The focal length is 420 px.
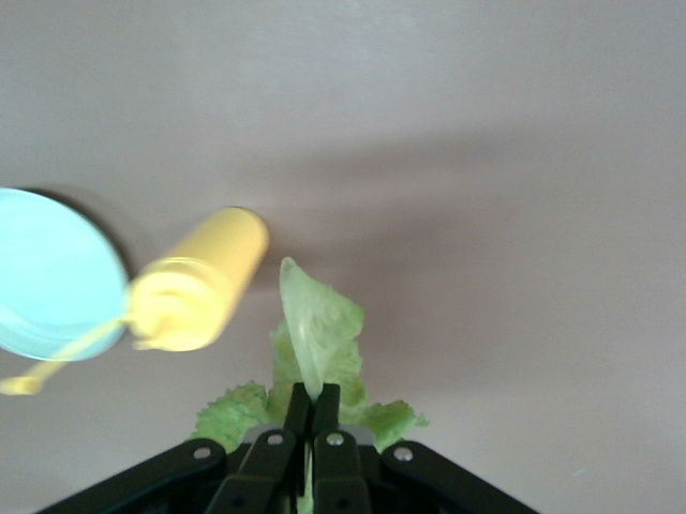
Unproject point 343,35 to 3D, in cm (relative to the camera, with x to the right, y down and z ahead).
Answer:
(-0.2, -19.2, 35.6)

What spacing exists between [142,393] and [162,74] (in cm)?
37.6

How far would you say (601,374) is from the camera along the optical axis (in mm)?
475

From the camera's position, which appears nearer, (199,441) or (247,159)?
(199,441)

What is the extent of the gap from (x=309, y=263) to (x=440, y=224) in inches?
5.53

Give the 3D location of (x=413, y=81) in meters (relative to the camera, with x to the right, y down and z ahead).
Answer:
(0.060, -0.157, 0.367)

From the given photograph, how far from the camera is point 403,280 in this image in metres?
0.440

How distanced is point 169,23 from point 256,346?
335 millimetres

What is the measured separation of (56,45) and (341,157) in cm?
27.4

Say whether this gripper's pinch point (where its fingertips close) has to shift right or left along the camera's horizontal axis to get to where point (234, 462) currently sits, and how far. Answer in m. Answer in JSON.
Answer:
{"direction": "left", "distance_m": 0.020}

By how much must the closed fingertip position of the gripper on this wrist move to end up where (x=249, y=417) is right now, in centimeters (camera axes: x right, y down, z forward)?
(-2.8, 0.4, 0.3)

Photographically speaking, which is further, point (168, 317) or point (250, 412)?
point (168, 317)

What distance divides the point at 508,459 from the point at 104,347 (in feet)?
1.678

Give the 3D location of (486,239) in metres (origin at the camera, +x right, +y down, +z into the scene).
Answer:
(0.142, -0.020, 0.419)

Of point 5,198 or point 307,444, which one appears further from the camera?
point 5,198

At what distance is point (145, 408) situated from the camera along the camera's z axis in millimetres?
524

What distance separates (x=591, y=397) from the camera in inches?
19.21

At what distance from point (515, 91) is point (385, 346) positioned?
29.0 cm

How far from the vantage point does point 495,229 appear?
41.4cm

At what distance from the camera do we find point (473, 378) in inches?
19.07

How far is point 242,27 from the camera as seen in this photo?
0.357 meters

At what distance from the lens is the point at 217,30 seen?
35.8 cm

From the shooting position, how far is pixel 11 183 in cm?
42.0

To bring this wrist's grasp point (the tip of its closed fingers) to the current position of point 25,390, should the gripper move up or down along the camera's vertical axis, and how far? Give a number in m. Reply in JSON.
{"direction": "down", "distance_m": 0.022}

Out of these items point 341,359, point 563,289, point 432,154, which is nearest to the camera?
point 341,359

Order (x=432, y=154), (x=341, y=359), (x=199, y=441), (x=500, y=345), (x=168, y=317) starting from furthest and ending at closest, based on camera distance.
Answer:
1. (x=500, y=345)
2. (x=432, y=154)
3. (x=168, y=317)
4. (x=341, y=359)
5. (x=199, y=441)

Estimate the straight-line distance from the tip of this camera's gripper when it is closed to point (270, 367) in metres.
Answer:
0.344
